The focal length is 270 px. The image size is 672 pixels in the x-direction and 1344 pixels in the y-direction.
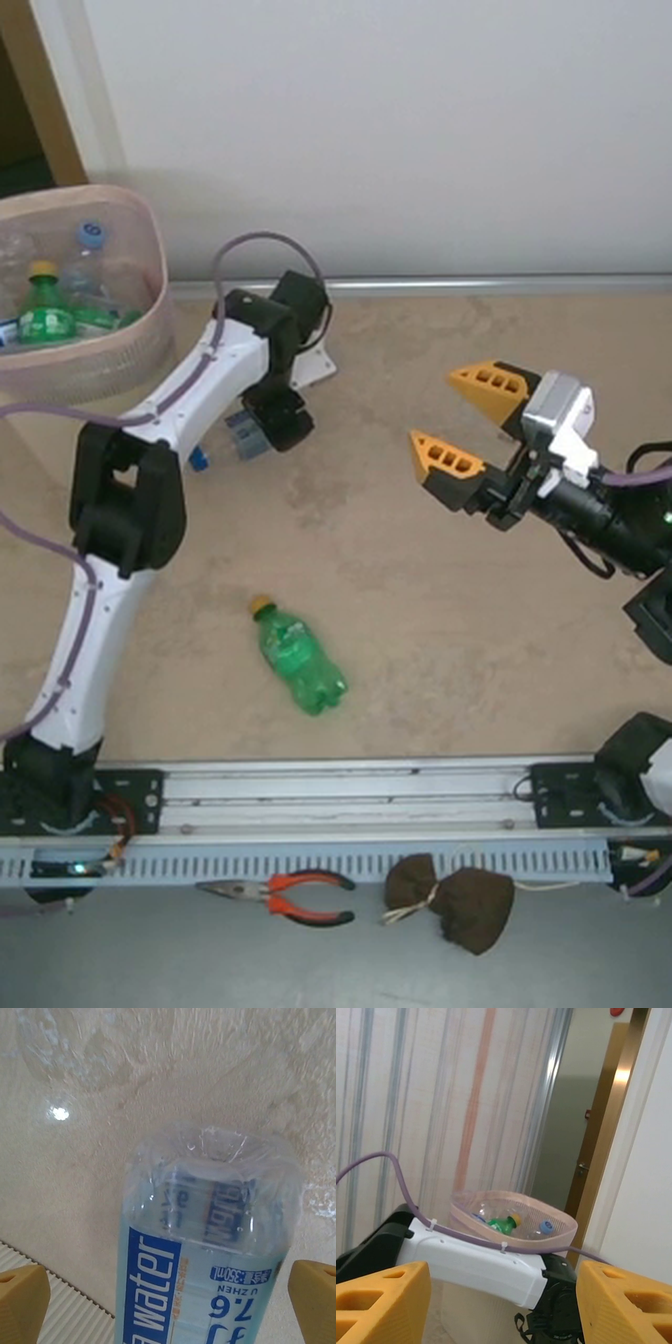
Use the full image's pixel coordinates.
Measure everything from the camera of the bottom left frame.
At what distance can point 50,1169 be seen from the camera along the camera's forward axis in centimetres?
15.8

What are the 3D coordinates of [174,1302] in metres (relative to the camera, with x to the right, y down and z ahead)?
(0.002, 0.038, 0.082)

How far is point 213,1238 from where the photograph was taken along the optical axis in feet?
0.233

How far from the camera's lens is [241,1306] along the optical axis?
7.8 centimetres

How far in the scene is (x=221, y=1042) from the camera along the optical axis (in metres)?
0.106

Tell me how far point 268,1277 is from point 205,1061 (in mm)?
83

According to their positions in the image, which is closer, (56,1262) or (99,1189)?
(99,1189)

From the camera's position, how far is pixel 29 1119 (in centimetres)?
15.0

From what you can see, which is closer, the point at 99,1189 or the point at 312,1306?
the point at 312,1306

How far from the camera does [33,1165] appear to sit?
161 mm

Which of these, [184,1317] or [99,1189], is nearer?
[184,1317]

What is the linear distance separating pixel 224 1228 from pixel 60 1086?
0.112 meters

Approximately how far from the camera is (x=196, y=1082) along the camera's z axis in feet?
0.375

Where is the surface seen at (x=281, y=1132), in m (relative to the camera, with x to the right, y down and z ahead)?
(0.046, -0.018, 0.111)

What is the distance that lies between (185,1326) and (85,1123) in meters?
0.103

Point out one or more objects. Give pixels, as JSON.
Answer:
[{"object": "clear water bottle", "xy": [208, 1218]}]

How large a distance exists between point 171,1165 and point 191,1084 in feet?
0.181

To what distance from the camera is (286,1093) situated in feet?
0.345
